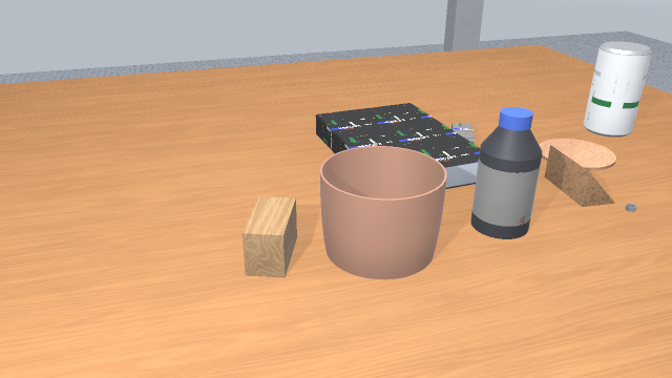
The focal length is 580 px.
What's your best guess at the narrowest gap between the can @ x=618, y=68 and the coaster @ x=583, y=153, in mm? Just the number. 41
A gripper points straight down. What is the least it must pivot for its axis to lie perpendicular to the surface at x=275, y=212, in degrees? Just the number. 0
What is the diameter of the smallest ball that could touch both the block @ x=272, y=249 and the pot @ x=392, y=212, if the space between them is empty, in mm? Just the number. 26
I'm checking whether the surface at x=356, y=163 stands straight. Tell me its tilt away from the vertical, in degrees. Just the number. 1
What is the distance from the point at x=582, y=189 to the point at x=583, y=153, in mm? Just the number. 144
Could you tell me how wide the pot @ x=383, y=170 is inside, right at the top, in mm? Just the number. 110
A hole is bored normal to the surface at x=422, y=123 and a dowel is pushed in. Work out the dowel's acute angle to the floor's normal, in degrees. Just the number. 0
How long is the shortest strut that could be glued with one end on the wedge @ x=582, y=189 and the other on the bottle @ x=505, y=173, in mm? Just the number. 78
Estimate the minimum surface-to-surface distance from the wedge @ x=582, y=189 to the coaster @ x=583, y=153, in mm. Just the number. 14
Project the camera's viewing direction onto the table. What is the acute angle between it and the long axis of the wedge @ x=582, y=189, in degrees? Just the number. 13
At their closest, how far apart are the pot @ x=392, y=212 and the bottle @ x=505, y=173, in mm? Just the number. 49
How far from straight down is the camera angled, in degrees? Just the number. 63
